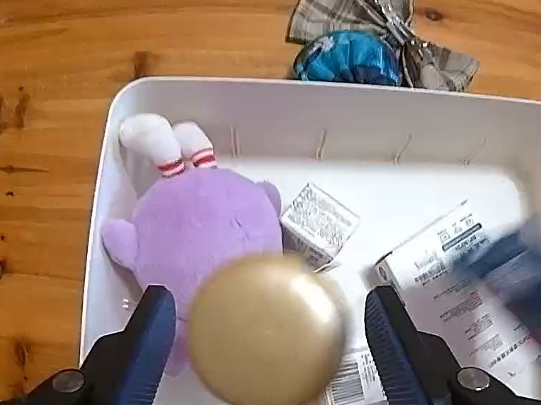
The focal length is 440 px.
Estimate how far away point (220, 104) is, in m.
0.240
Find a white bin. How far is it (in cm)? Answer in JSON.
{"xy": [336, 99], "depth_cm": 23.6}
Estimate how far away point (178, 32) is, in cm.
32.3
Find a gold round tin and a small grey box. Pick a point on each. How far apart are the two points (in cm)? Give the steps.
Gold round tin: pixel (266, 333), depth: about 10.9 cm
Small grey box: pixel (319, 222), depth: about 24.7 cm
Offset across the image: about 3.7 cm
Depth offset = 24.7 - 10.9 = 13.8 cm
Distance = sqrt(offset across the image^2 + depth offset^2) = sqrt(3.7^2 + 13.8^2) = 14.3 cm
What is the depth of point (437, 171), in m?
0.291
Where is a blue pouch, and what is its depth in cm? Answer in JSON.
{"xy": [346, 60], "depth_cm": 28.0}
